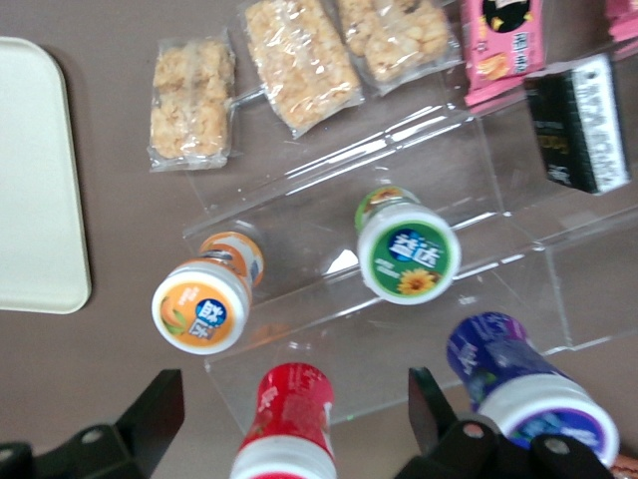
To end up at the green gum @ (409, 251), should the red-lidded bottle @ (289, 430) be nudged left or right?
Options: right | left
right
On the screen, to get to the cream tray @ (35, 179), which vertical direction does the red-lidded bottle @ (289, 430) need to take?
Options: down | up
up
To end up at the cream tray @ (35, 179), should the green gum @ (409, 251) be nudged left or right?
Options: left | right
left
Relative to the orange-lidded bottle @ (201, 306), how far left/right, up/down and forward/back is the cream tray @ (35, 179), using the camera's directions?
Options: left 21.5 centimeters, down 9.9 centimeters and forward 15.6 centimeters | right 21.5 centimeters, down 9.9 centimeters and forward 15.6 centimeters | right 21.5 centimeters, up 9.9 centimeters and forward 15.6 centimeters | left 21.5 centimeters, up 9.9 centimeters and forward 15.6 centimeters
left 21.5 centimeters, up 9.9 centimeters and forward 15.6 centimeters
